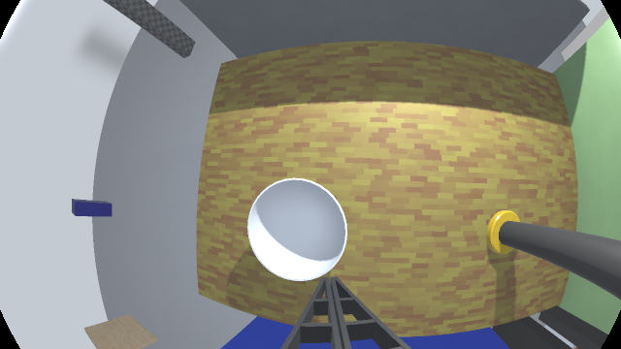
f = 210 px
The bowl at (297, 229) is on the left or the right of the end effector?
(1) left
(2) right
1

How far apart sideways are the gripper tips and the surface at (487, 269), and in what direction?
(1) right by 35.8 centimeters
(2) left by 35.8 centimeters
1

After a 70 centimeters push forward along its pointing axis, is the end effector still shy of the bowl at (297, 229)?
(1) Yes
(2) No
2

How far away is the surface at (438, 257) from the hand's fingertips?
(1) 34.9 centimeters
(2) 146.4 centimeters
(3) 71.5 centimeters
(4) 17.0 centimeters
1

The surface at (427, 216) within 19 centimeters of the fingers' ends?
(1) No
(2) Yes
1

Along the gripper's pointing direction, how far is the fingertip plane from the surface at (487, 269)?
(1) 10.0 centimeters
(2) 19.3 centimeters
2

